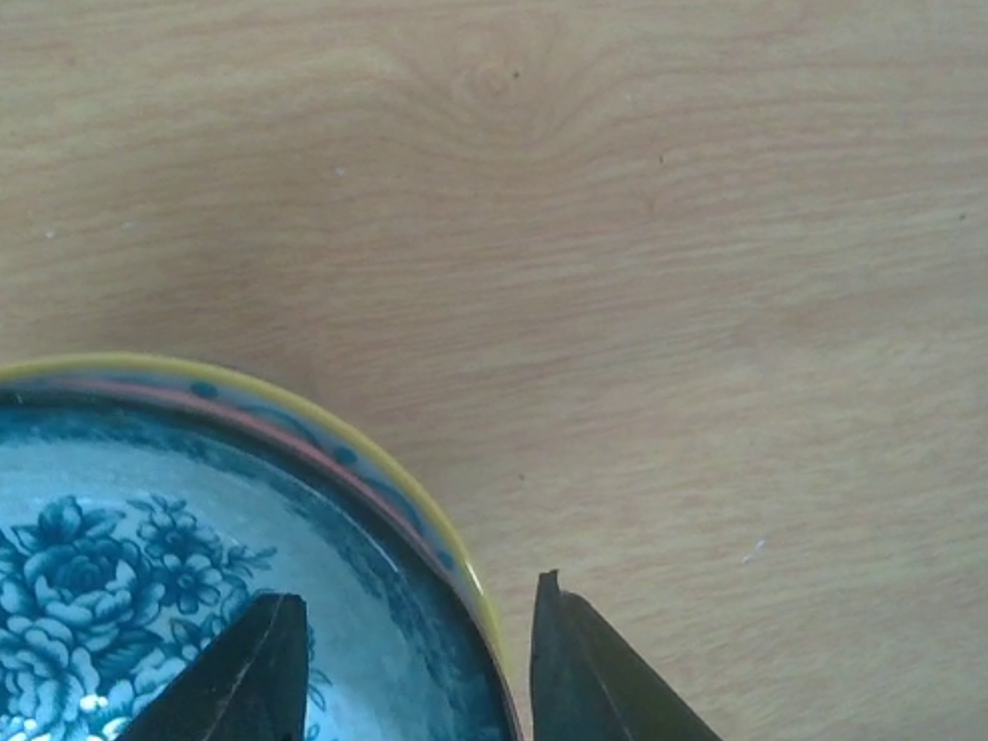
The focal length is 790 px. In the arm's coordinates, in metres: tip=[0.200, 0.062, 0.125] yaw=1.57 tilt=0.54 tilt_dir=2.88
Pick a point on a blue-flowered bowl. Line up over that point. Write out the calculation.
Blue-flowered bowl: pixel (9, 563)
Spot straight below the gripper: (410, 619)
Error right in the picture ≈ -0.056 m
Error up in the picture ≈ 0.005 m
Picture right, in the arm's axes = (cos(yaw), sin(yaw)) = (cos(1.57), sin(1.57)) = (0.001, 1.000)
Picture up, in the arm's axes = (-sin(yaw), cos(yaw)) = (-1.000, 0.001)
Move = error right * picture right + error up * picture up = -0.056 * (0.001, 1.000) + 0.005 * (-1.000, 0.001) = (-0.005, -0.056) m
New position = tip + move = (0.200, 0.062) + (-0.005, -0.056) = (0.195, 0.006) m
Distance to move = sqrt((-0.005)^2 + (-0.056)^2) = 0.056 m
Lined up before the move (within 0.02 m)? 0.056 >= 0.02, so no
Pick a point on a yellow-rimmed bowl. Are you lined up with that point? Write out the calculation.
Yellow-rimmed bowl: pixel (289, 413)
Spot straight below the gripper: (410, 619)
Error right in the picture ≈ -0.016 m
Error up in the picture ≈ 0.027 m
Picture right, in the arm's axes = (cos(yaw), sin(yaw)) = (cos(1.57), sin(1.57)) = (0.001, 1.000)
Picture up, in the arm's axes = (-sin(yaw), cos(yaw)) = (-1.000, 0.001)
Move = error right * picture right + error up * picture up = -0.016 * (0.001, 1.000) + 0.027 * (-1.000, 0.001) = (-0.027, -0.016) m
New position = tip + move = (0.200, 0.062) + (-0.027, -0.016) = (0.173, 0.046) m
Distance to move = sqrt((-0.027)^2 + (-0.016)^2) = 0.031 m
Lined up (within 0.02 m)? 0.031 >= 0.02, so no
